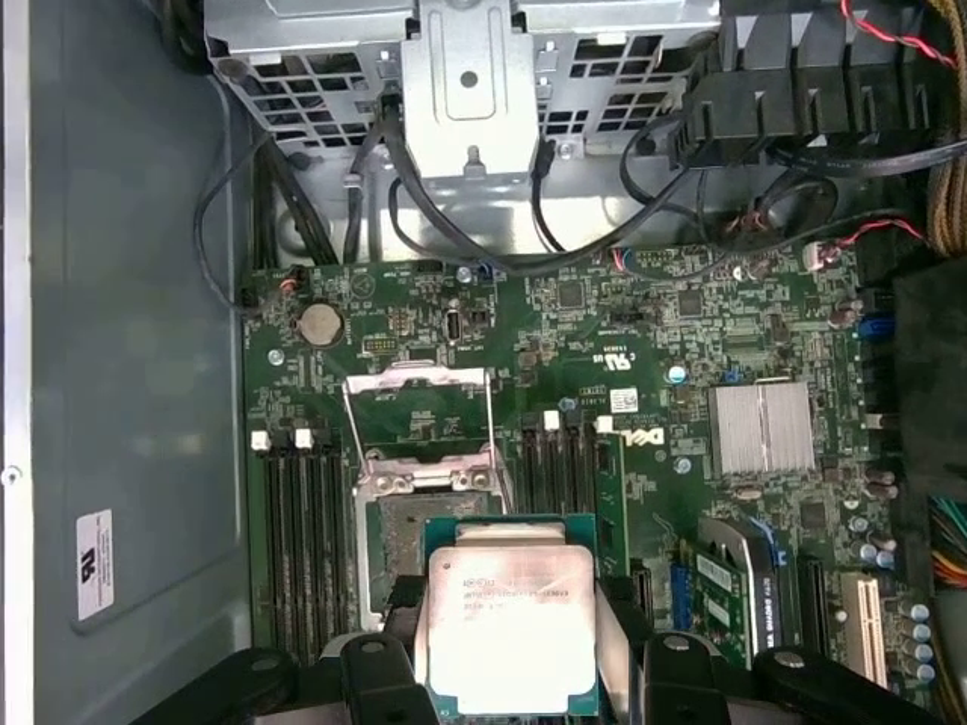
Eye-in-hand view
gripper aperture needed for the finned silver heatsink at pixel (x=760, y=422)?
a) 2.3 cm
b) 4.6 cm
b
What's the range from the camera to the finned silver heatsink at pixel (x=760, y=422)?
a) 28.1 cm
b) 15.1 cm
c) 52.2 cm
a
